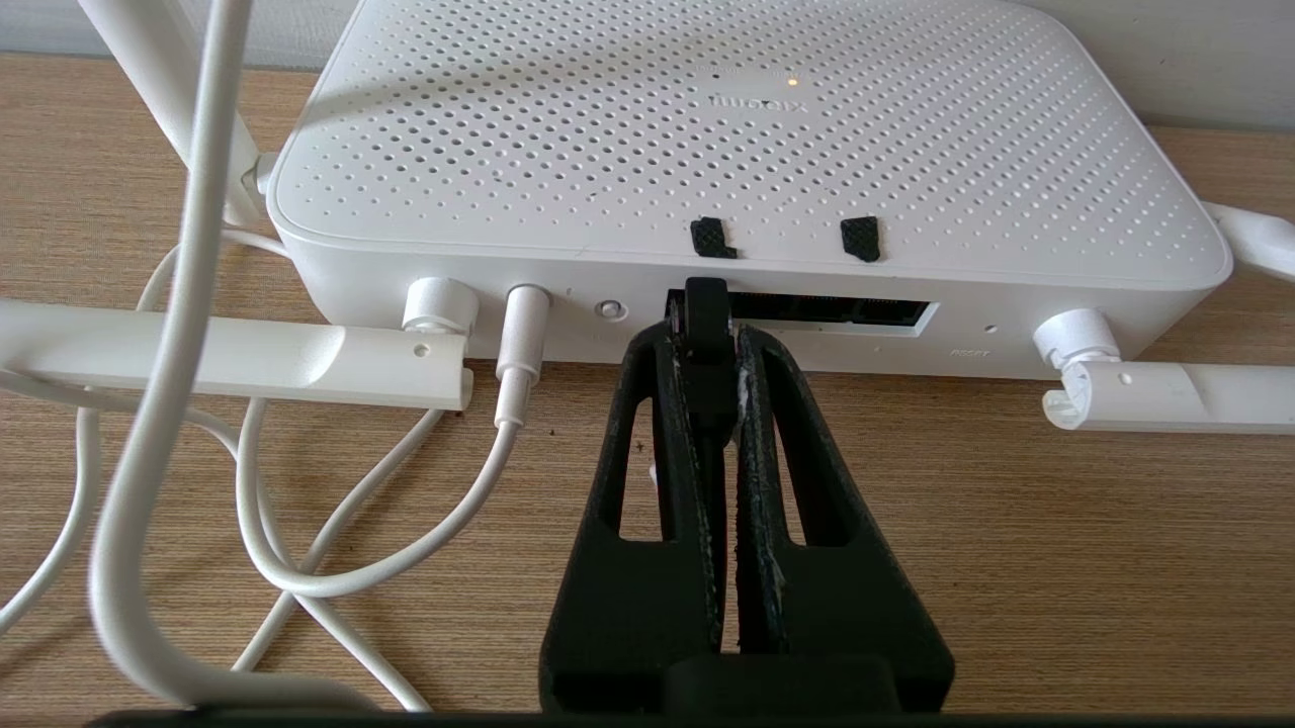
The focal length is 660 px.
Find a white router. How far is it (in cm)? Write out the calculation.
Pixel: (749, 132)
Opposite edges: (281, 161), (1197, 197)
Apparent span = √((1197 − 281)² + (197 − 161)²) = 917 px
True span ≈ 19.8 cm
Depth = focal length × true span ÷ apparent span = 660 × 19.8 ÷ 917 = 14.3 cm
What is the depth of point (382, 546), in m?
0.123
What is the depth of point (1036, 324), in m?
0.137
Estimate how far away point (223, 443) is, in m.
0.129
